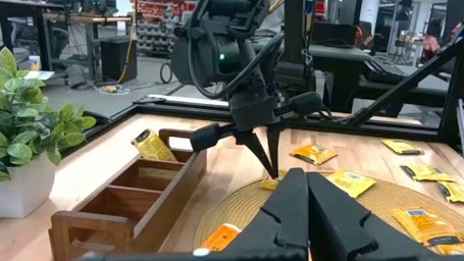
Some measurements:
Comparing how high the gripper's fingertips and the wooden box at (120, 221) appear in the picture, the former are higher.
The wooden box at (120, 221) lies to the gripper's left.
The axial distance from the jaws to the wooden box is 154 millimeters.
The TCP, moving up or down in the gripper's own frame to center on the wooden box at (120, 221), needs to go 127 millimeters down.
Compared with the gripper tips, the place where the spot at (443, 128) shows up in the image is higher.
